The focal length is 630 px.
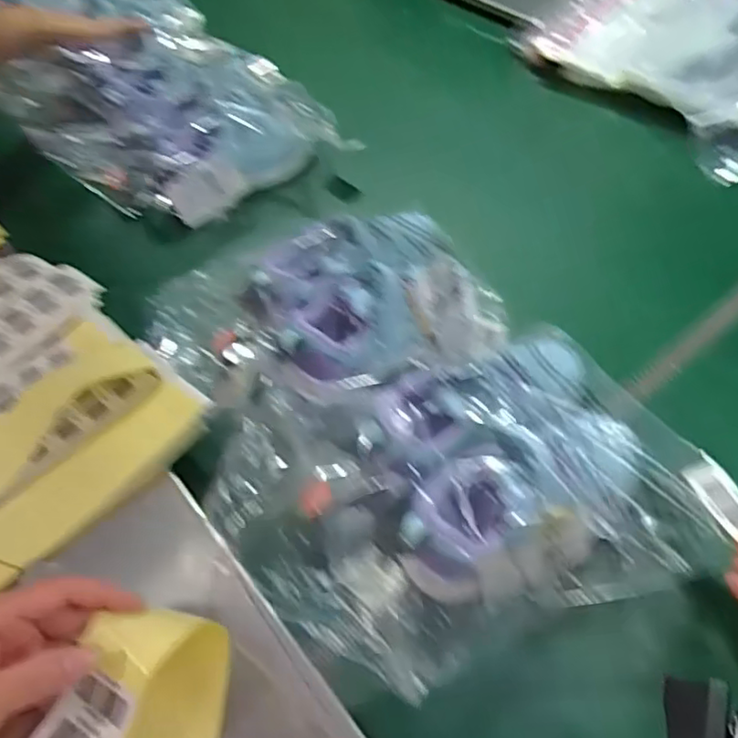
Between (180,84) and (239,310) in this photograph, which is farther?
(180,84)

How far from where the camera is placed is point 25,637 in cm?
33.9

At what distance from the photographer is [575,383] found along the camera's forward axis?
0.461 metres

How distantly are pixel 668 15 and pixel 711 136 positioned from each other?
0.858ft

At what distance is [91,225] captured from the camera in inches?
28.79

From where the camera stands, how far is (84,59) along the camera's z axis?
71.0 cm

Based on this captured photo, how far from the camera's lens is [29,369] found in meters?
0.507

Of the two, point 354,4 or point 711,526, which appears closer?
point 711,526

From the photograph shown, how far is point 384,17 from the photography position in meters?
1.215

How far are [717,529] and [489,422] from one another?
15.6 cm

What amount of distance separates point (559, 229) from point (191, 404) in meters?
0.549

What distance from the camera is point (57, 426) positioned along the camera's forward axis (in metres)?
0.472

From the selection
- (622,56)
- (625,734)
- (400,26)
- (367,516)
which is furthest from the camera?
(400,26)

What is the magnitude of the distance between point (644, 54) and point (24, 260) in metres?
0.793

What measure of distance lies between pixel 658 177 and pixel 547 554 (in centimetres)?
53.8

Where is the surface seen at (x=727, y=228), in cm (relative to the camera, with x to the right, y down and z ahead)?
(41.7, -16.3, 73.2)

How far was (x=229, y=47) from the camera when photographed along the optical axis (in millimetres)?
815

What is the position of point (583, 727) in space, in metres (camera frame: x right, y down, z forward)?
(0.125, 0.209, 0.367)

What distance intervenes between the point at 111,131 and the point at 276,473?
0.489 m

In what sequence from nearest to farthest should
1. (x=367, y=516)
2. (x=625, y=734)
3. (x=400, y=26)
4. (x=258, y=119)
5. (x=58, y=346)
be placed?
(x=625, y=734)
(x=367, y=516)
(x=58, y=346)
(x=258, y=119)
(x=400, y=26)

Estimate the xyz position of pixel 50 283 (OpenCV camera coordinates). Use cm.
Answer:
(-28.3, -7.6, 56.0)

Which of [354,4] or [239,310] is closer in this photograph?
[239,310]

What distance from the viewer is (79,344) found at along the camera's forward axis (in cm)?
52.1
